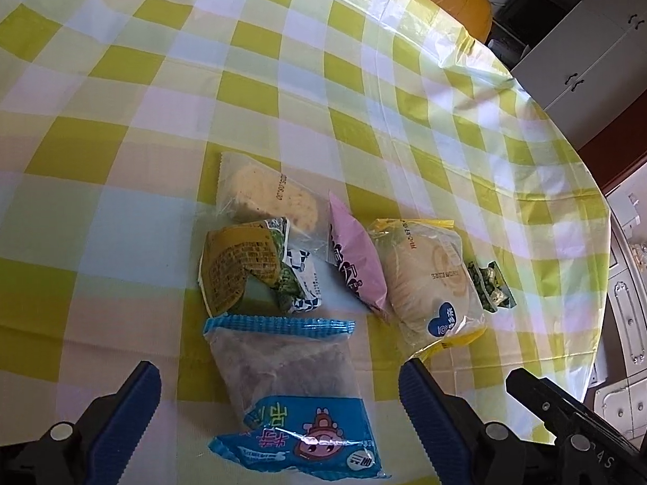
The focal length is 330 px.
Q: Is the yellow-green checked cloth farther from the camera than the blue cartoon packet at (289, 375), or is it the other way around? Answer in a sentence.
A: Depth comparison of the yellow-green checked cloth and the blue cartoon packet at (289, 375): the farther is the yellow-green checked cloth.
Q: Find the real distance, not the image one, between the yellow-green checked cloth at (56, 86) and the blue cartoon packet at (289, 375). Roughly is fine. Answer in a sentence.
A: The yellow-green checked cloth at (56, 86) and the blue cartoon packet at (289, 375) sit about 259 mm from each other.
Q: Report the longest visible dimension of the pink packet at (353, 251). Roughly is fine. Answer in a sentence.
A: The longest measurement of the pink packet at (353, 251) is around 84 mm.
